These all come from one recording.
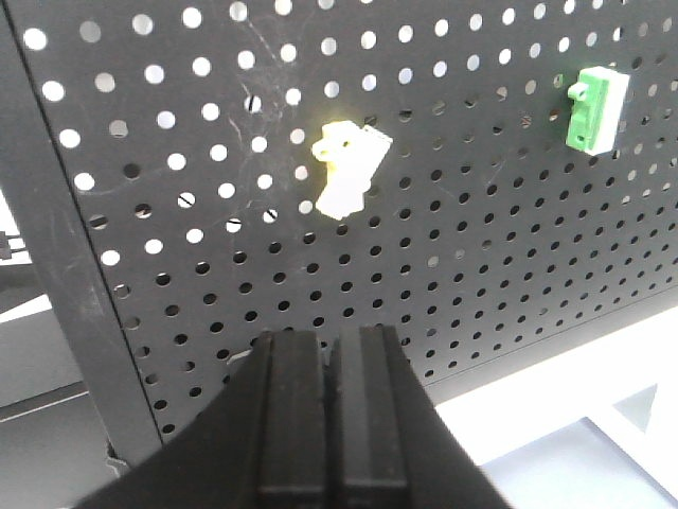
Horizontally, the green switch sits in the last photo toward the right.
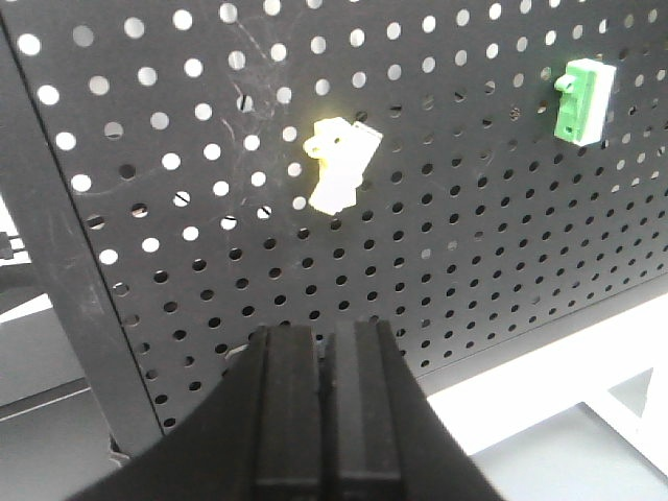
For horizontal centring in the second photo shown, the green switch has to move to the left.
